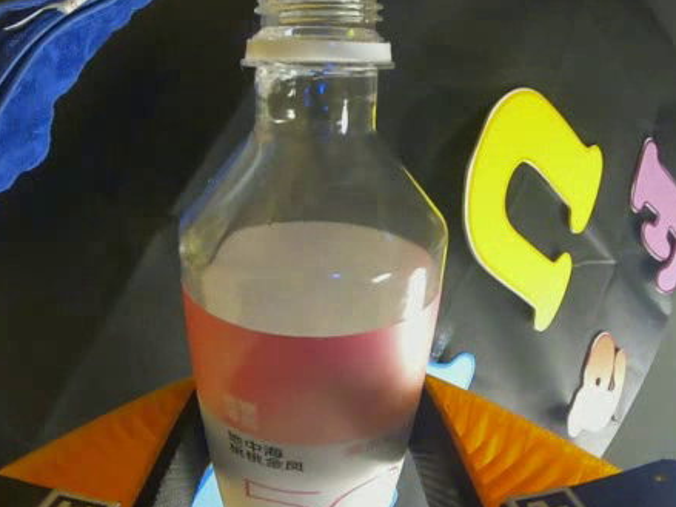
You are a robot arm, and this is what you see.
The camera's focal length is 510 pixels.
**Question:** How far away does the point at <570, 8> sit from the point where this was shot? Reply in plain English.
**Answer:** Roughly 23.1 inches.

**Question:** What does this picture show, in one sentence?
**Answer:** It shows an uncapped clear bottle with a pink and white label between orange gripper fingers, in front of a dark surface with colourful letter shapes.

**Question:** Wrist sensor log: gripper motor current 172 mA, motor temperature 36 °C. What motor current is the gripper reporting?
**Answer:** 172 mA

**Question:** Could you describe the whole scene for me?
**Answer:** A clear plastic bottle with no cap stands upright between two orange gripper fingers, with a pink and white label showing Chinese characters. Behind it is a dark, shiny surface with colourful letter shapes, including a yellow one and a pink one. A piece of blue fabric is visible in the upper left corner.

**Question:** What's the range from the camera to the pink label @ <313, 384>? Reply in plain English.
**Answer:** Roughly 3.6 inches.

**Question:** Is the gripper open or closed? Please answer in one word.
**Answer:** Open

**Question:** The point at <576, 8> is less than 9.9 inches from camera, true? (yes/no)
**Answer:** No

